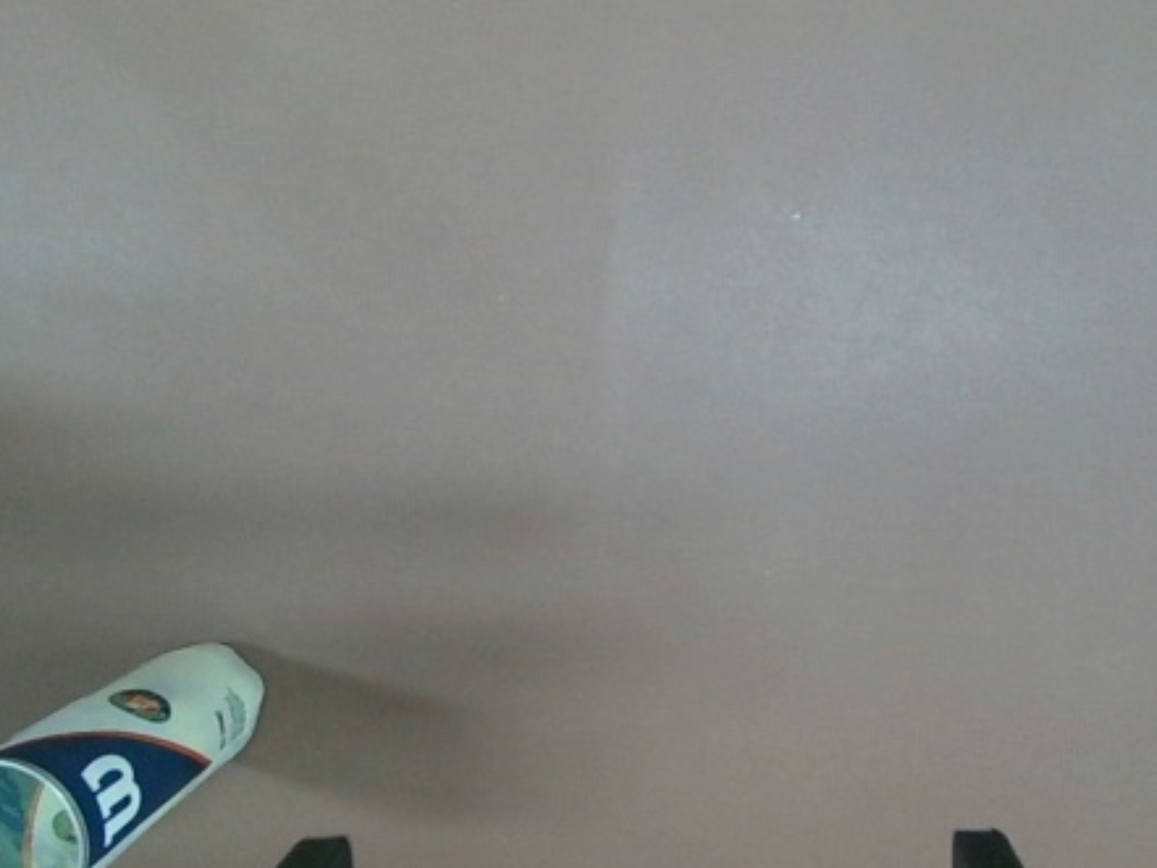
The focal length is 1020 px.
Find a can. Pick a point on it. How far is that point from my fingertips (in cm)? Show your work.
Where the fingertips would meet: at (655, 850), depth ≈ 16.4 cm
Can: at (14, 829), depth ≈ 48.0 cm
Ahead = object depth - fingertip depth = 48.0 - 16.4 = 31.6 cm
Right of the fingertips ≈ -32.7 cm
Down from the fingertips ≈ 10.7 cm
Straight-line distance = sqrt(ahead^2 + right^2 + down^2) = sqrt(31.6^2 + (-32.7)^2 + 10.7^2) = 46.7 cm
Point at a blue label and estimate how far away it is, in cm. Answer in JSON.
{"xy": [119, 777], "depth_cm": 48.5}
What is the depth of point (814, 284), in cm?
61.9
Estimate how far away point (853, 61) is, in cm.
60.8
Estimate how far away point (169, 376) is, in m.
0.61
